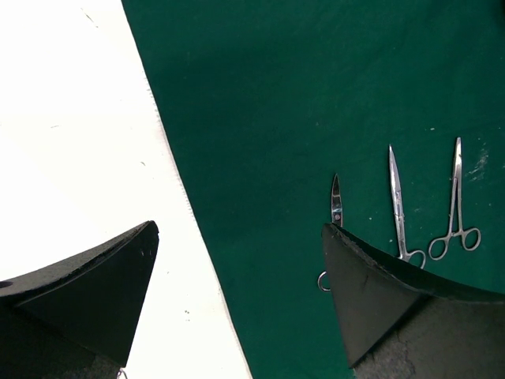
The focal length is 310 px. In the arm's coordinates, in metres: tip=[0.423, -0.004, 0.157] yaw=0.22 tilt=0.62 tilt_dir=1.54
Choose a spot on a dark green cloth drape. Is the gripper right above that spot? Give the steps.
Dark green cloth drape: pixel (281, 95)
Going straight down, the gripper lands at: (220, 169)
Offset right in the picture ≈ 0.054 m
Offset up in the picture ≈ 0.064 m
Picture right, in the arm's axes = (cos(yaw), sin(yaw)) = (cos(0.22), sin(0.22)) = (0.976, 0.218)
Picture up, in the arm's axes = (-sin(yaw), cos(yaw)) = (-0.218, 0.976)
Move = offset right × picture right + offset up × picture up = 0.054 × (0.976, 0.218) + 0.064 × (-0.218, 0.976) = (0.039, 0.074) m
New position = tip + move = (0.423, -0.004) + (0.039, 0.074) = (0.462, 0.070) m
Length of the move = √(0.039² + 0.074²) = 0.084 m
Lined up (within 0.02 m)? 0.084 ≥ 0.02, so no
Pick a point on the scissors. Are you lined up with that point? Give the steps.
Scissors: pixel (458, 161)
Going straight down, the gripper lands at: (220, 169)
Offset right in the picture ≈ 0.246 m
Offset up in the picture ≈ 0.000 m
Picture right, in the arm's axes = (cos(yaw), sin(yaw)) = (cos(0.22), sin(0.22)) = (0.976, 0.218)
Picture up, in the arm's axes = (-sin(yaw), cos(yaw)) = (-0.218, 0.976)
Move = offset right × picture right + offset up × picture up = 0.246 × (0.976, 0.218) + 0.000 × (-0.218, 0.976) = (0.240, 0.054) m
New position = tip + move = (0.423, -0.004) + (0.240, 0.054) = (0.663, 0.050) m
Length of the move = √(0.240² + 0.054²) = 0.246 m
Lined up (within 0.02 m)? 0.246 ≥ 0.02, so no
